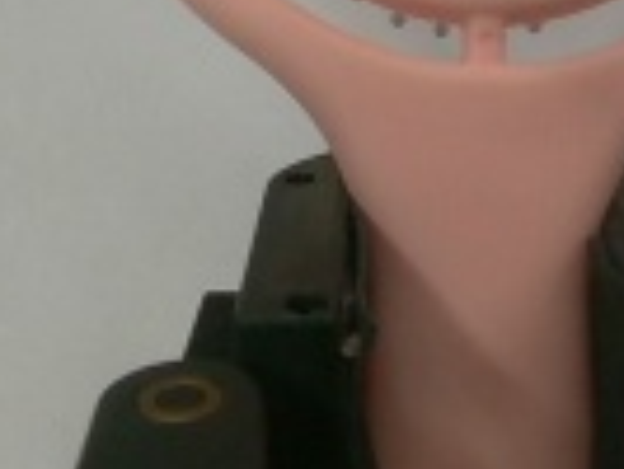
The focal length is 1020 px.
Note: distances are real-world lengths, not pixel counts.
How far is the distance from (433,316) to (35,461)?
0.484 feet

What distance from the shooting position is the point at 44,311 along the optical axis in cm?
21.5

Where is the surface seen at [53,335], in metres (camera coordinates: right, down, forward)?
(-0.053, 0.020, 0.214)

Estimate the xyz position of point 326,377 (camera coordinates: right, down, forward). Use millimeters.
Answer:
(1, 9, 67)

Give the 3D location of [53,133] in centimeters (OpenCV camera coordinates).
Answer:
(-5.7, -2.3, 22.8)

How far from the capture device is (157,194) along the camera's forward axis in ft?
0.73

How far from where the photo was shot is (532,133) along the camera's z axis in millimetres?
75

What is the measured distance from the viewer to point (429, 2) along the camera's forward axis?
7.0 centimetres

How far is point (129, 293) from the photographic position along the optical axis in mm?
215

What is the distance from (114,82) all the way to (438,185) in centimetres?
16.6

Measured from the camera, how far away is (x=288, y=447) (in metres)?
0.07

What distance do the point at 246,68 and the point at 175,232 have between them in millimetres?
41

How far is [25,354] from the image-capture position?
21.3cm

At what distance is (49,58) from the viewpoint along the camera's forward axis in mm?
234

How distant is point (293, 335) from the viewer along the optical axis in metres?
0.07

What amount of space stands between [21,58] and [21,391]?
7.6 centimetres
